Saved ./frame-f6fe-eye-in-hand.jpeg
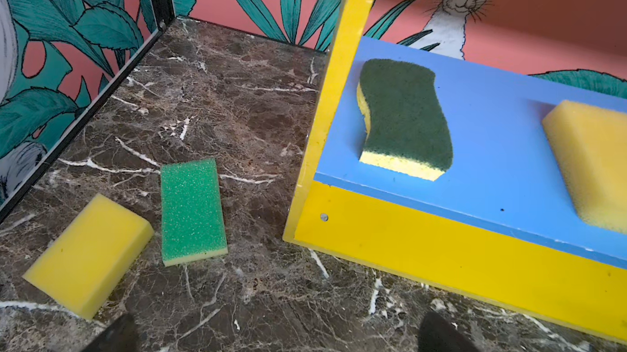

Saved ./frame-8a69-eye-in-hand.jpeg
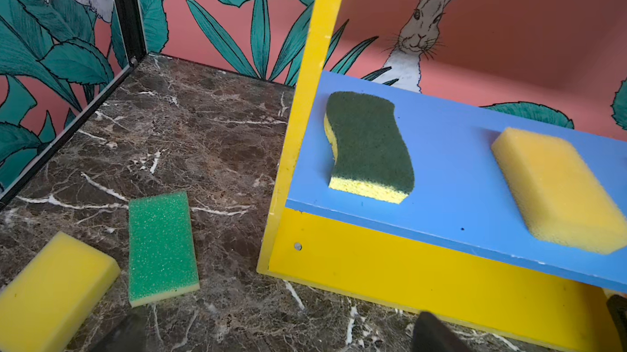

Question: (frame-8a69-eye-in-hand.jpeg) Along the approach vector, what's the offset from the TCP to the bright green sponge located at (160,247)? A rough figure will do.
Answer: 20 cm

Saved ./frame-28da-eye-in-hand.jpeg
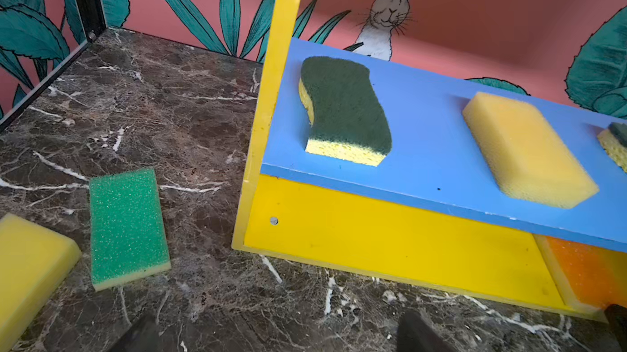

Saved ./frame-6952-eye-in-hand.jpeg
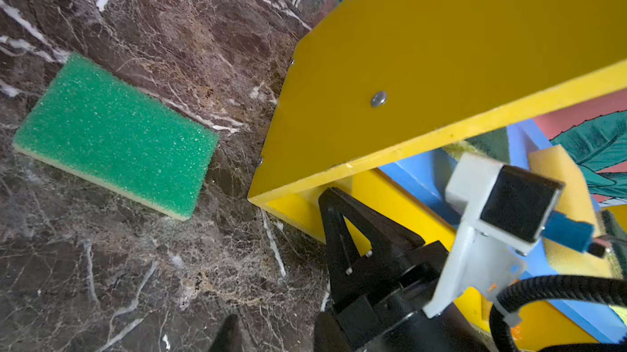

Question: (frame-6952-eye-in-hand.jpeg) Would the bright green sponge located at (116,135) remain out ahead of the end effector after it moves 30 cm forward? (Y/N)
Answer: N

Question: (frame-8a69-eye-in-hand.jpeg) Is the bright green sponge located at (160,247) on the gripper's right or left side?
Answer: left

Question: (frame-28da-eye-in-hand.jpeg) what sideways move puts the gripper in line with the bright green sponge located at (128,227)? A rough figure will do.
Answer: left 15 cm

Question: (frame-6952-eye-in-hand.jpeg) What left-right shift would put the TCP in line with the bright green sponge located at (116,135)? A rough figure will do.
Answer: left 10 cm

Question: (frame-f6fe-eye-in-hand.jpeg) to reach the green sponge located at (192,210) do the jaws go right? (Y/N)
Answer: N

